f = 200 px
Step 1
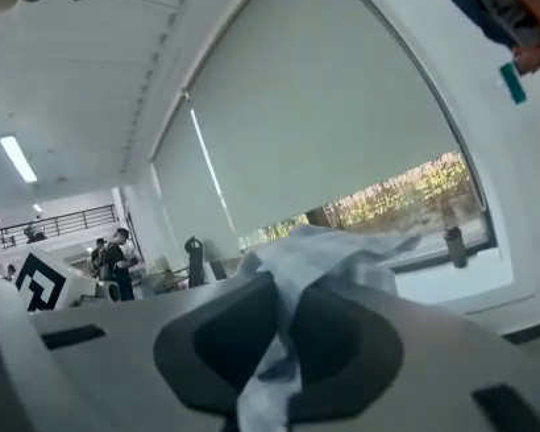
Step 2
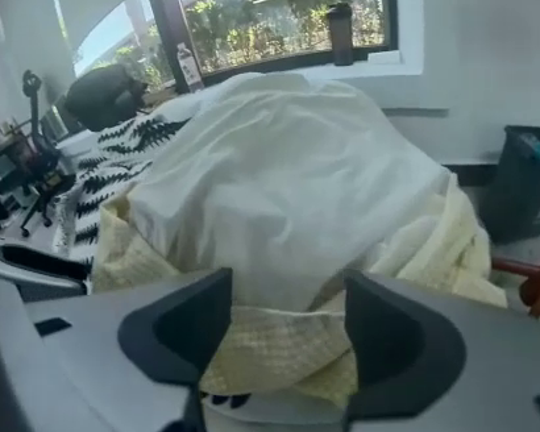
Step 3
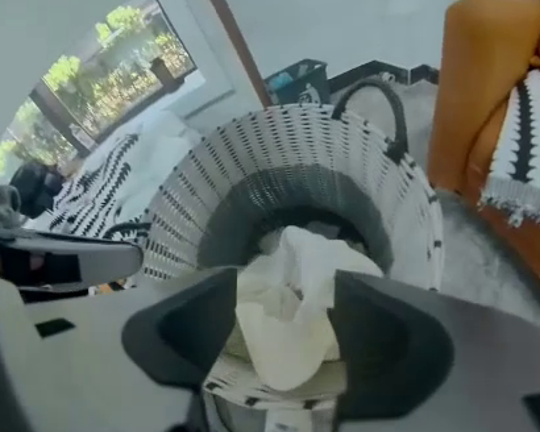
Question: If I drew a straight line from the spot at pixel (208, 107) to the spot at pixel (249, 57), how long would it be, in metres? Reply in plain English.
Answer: A straight line from the spot at pixel (208, 107) to the spot at pixel (249, 57) would be 0.54 m long.

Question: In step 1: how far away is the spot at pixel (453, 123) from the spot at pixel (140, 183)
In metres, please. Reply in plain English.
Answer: Measured in 3D, the distance from the spot at pixel (140, 183) to the spot at pixel (453, 123) is 4.12 m.

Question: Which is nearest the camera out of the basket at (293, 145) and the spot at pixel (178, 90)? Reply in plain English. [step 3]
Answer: Measured from the camera, the closer of the basket at (293, 145) and the spot at pixel (178, 90) is the basket at (293, 145).

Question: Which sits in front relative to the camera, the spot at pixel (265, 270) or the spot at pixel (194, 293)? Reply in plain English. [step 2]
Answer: Between the spot at pixel (194, 293) and the spot at pixel (265, 270), the nearer to the camera turns out to be the spot at pixel (194, 293).

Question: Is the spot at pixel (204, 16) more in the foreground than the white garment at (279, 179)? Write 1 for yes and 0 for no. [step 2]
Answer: 0

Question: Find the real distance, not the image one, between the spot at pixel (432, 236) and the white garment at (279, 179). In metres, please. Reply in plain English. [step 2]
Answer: The distance of the spot at pixel (432, 236) from the white garment at (279, 179) is about 0.13 m.

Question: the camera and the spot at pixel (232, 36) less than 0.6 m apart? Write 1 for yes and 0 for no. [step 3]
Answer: 1

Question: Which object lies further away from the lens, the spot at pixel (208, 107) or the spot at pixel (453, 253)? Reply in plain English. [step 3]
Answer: From the camera's viewpoint, the farther of the spot at pixel (208, 107) and the spot at pixel (453, 253) is the spot at pixel (208, 107).

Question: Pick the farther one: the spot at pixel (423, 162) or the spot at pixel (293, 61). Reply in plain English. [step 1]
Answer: Between the spot at pixel (293, 61) and the spot at pixel (423, 162), the one that lies farther from the camera is the spot at pixel (293, 61).

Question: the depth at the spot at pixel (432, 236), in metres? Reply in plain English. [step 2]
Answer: The z-distance from the camera to the spot at pixel (432, 236) is 0.11 m.

